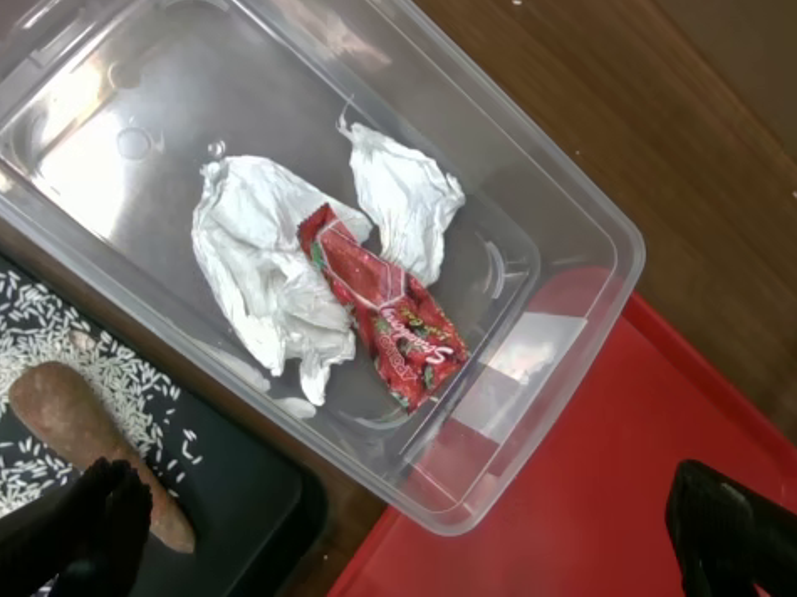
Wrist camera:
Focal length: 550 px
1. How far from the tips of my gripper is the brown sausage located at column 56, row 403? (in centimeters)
24.3cm
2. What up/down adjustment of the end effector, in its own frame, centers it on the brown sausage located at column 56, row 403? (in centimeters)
Down by 9.2cm
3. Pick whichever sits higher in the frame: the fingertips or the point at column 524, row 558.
The fingertips
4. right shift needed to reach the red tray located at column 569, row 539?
Yep
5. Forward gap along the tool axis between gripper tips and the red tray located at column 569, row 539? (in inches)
7.7in
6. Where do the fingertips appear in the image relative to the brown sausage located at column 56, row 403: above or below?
Below
